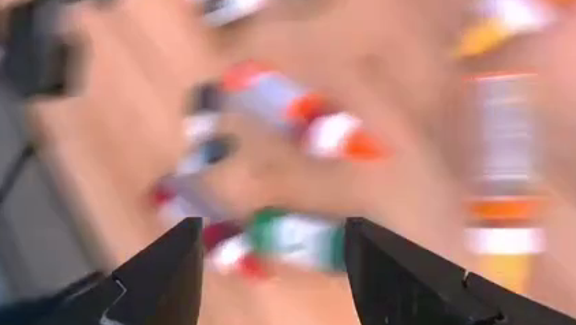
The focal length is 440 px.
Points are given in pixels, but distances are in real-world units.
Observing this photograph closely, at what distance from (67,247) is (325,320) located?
0.981 feet

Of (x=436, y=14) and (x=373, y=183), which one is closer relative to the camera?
(x=436, y=14)

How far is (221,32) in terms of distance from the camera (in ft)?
1.146

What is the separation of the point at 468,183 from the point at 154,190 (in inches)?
10.12

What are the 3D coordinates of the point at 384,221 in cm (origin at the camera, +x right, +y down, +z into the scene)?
(6.3, 3.9, 30.3)

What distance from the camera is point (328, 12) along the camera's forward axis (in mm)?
309

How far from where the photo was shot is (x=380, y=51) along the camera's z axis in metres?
0.295

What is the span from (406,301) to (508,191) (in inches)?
8.38

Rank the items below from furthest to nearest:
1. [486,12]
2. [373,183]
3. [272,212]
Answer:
1. [272,212]
2. [373,183]
3. [486,12]

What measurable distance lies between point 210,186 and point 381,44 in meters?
0.173

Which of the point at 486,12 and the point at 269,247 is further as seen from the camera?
the point at 269,247

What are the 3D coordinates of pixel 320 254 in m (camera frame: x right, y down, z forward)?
(0.020, 0.060, 0.294)

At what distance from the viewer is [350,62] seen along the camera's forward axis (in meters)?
0.305

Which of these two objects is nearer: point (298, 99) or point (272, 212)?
point (298, 99)

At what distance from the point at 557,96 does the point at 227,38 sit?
222 millimetres

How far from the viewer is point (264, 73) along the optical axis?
33.3cm

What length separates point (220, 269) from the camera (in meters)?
0.369

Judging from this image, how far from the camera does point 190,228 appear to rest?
96 mm

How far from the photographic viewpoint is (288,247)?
30.2 cm

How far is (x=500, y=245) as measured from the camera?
27.3 cm

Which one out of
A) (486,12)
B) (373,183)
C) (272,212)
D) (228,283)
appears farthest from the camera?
(228,283)

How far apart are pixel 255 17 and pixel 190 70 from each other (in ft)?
0.241

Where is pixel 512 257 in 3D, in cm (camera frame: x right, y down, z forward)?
(12.8, 5.5, 27.0)
